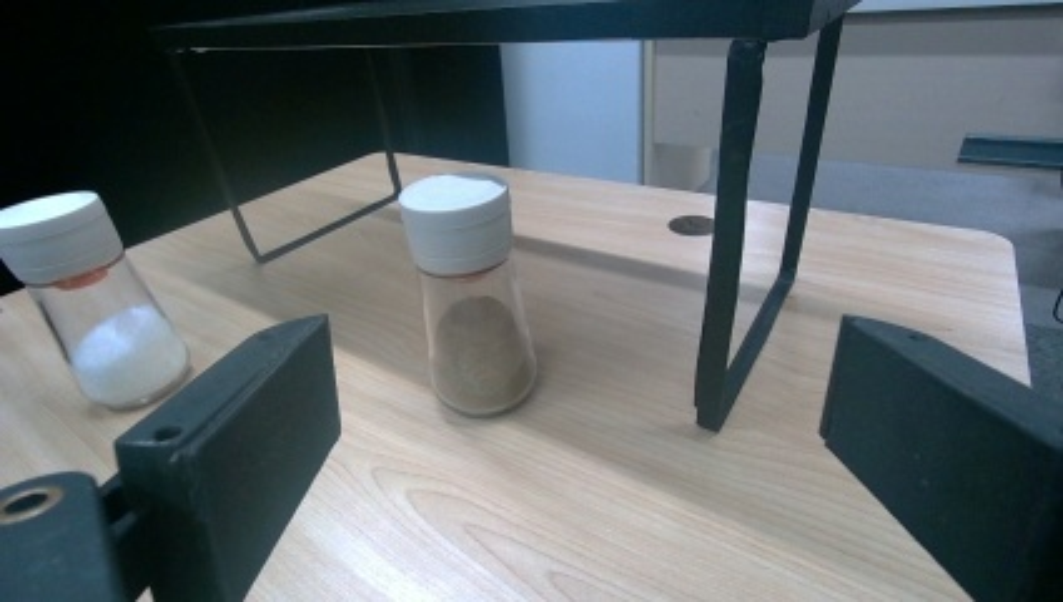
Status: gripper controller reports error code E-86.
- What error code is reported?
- The reported error code is E-86.
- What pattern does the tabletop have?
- The tabletop has a light wood-grain pattern.
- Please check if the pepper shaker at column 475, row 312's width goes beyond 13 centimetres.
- no
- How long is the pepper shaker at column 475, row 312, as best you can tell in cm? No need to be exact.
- about 17 centimetres
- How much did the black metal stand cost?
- I can't tell the stand's price from the photo.
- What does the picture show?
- Two clear shakers with white lids, one holding white contents and the other greyish-brown, are on a table near a black metal-legged stand, with dark gripper jaws in front.
